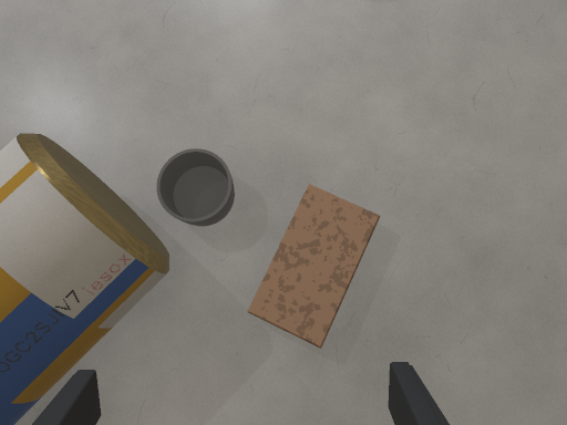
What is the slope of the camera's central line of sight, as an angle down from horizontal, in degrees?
~78°
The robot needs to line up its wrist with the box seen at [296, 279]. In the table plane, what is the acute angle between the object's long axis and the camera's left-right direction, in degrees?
~64°
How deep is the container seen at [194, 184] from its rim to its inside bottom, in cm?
~1.7 cm
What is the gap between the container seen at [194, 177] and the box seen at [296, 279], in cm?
~2.7 cm
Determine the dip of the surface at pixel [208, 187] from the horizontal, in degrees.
~0°
